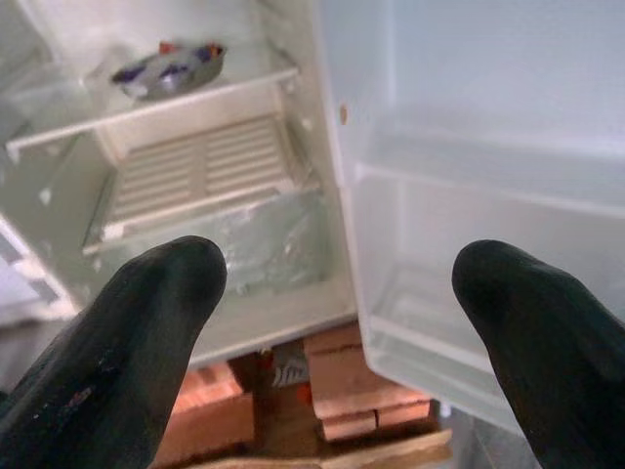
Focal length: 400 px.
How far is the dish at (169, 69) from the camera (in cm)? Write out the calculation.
Physical size ≈ 14.4 cm
Opposite edges: (119, 86), (227, 50)
Apparent size = √((227 - 119)² + (86 - 50)²) = 114 px
Distance = focal length · physical size / apparent size = 400 · 14.4 / 114 = 50.5 cm
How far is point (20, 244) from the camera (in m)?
0.481
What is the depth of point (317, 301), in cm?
73.0
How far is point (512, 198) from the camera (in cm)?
29.9
